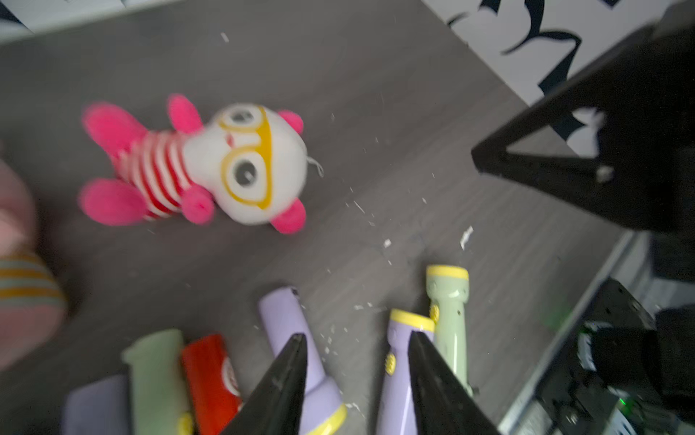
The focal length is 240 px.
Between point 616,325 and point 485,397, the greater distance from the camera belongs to point 616,325.
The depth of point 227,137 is 23.0 centimetres.
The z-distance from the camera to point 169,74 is 34.5 centimetres.
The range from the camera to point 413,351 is 8.9 centimetres.
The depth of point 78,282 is 23.9 centimetres.
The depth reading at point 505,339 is 29.2 centimetres.
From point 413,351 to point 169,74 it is 44.6 centimetres.
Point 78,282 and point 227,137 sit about 20.1 centimetres from each other.
